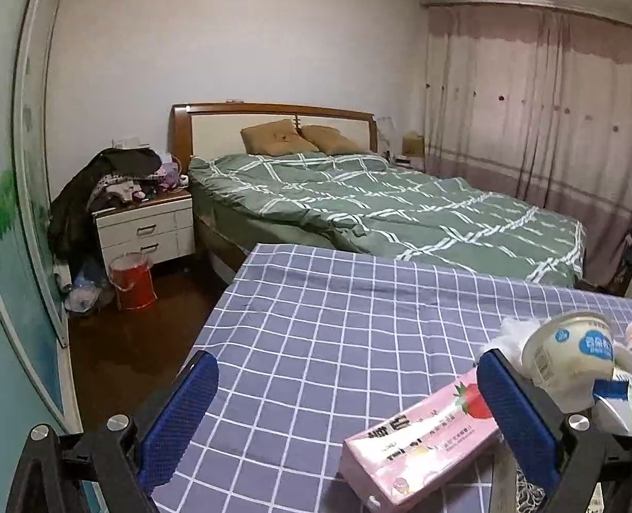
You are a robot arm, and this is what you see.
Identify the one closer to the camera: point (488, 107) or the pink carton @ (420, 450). pink carton @ (420, 450)
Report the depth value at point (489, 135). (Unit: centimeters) 263.1
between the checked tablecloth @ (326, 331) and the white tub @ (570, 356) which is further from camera checked tablecloth
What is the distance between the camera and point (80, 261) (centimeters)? 144.7
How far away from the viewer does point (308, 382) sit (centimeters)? 24.6
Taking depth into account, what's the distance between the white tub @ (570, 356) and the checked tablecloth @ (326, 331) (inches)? 8.9
